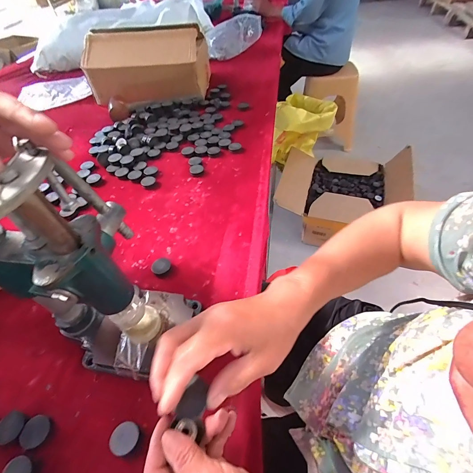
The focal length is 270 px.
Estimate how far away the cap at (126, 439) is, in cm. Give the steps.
Edge pixels: (124, 421), (123, 456)
Real size ≈ 4.1 cm
Apparent size = √((124 - 123)² + (456 - 421)²) = 35 px
Depth = focal length · real size / apparent size = 270 · 4.1 / 35 = 31.6 cm
